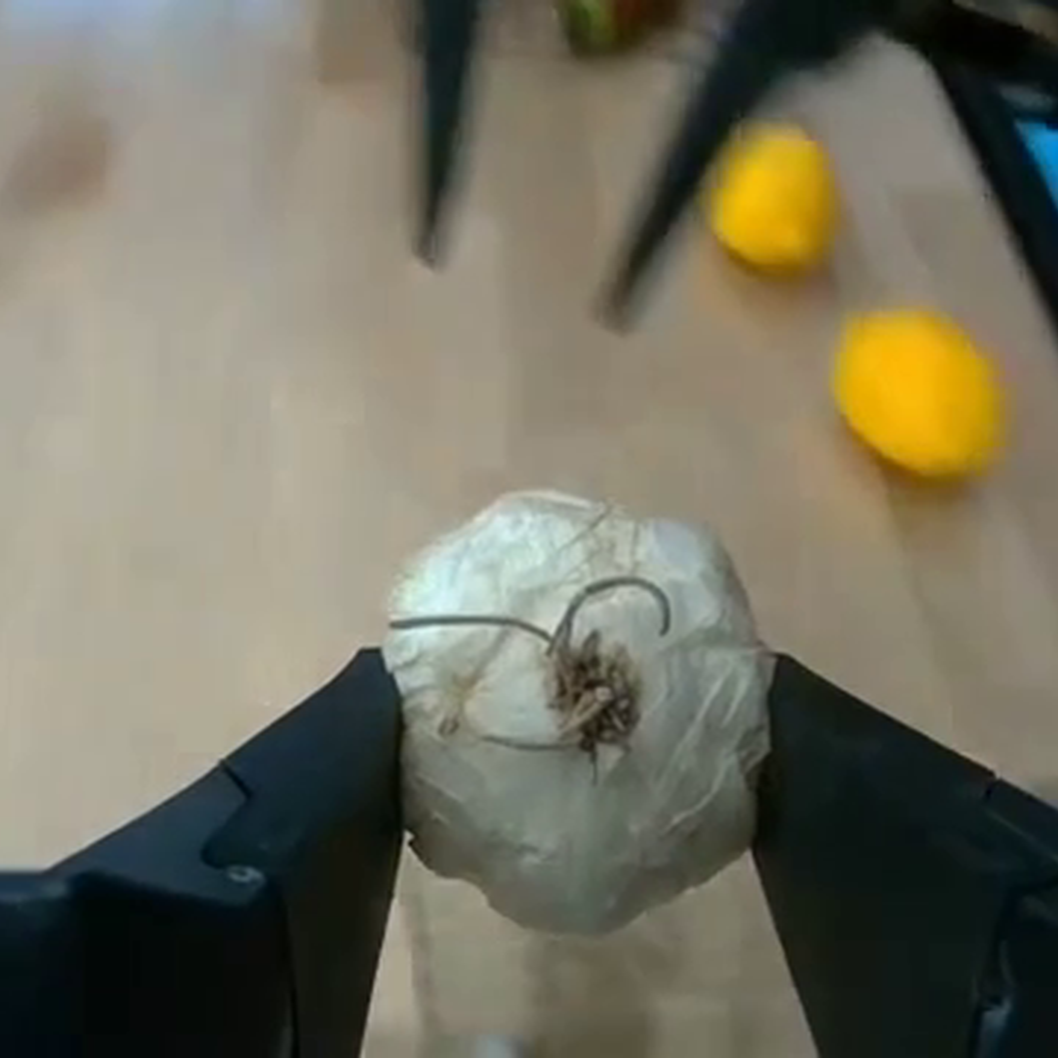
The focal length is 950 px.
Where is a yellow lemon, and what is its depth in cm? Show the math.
Location: (918, 386)
Edges: (919, 310), (919, 474)
Size in pixels = 474 - 310 = 164 px
Actual size ~ 6.2 cm
Distance from the camera = focal length * actual size / size in pixels = 950 * 6.2 / 164 = 35.9 cm
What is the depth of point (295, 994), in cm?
6.4
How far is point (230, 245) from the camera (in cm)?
43.1
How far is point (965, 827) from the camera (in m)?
0.067
